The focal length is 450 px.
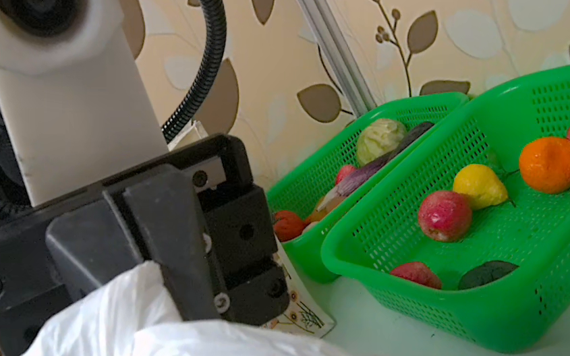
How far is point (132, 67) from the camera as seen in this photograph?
14.4cm

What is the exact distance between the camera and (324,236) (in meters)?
0.605

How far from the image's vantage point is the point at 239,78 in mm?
838

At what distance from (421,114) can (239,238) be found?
691mm

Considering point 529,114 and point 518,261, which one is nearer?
point 518,261

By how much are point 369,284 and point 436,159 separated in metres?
0.247

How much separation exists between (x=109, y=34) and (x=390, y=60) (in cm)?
76.7

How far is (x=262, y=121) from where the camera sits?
0.860 meters

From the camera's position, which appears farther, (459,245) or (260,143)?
(260,143)

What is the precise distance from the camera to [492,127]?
2.201 feet

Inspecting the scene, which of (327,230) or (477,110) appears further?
(477,110)

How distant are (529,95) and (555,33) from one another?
7.5 cm

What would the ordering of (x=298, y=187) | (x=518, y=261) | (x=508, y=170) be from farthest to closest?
1. (x=298, y=187)
2. (x=508, y=170)
3. (x=518, y=261)

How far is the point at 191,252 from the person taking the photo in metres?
0.118

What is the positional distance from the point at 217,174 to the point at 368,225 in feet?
1.452

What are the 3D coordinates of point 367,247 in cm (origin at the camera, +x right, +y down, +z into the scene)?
(10.3, 8.4, 58.6)

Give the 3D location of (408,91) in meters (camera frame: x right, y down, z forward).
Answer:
(0.212, -0.138, 0.847)

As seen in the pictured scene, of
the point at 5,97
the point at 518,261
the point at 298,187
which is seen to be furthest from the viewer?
the point at 298,187

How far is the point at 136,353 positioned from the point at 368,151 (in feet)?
2.479

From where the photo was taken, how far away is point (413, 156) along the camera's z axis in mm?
631

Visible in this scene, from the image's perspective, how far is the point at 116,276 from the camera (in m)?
0.105

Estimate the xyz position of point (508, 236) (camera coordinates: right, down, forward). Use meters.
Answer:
(0.251, 0.066, 0.546)

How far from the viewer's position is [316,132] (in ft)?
2.999
